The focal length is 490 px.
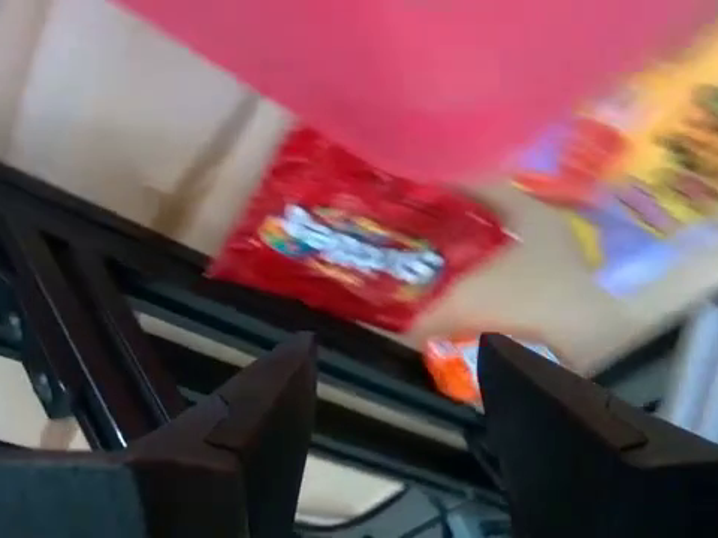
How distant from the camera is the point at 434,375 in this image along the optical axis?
0.691 ft

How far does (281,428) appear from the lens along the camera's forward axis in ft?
0.239

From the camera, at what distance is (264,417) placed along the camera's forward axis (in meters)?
0.066

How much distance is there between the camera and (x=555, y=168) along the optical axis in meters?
0.145

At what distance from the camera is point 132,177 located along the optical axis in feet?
0.504

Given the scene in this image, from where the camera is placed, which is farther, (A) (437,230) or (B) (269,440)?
(A) (437,230)

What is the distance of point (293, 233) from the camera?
16.7 cm

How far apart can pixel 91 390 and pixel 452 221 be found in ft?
0.392

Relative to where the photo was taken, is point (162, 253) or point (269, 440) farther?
point (162, 253)

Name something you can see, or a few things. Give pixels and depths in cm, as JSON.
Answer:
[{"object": "red packet", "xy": [349, 247], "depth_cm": 17.1}]

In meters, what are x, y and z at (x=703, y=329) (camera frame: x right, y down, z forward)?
(0.135, 0.024, 0.187)

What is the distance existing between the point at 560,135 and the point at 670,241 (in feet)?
0.230

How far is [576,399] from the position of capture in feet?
0.238

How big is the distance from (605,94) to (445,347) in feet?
0.368

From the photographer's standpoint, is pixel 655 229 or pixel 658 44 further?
pixel 655 229

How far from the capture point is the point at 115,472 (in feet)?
0.112

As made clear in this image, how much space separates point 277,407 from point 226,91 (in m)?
0.100

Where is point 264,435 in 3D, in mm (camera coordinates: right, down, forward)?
(-13, 22, 64)
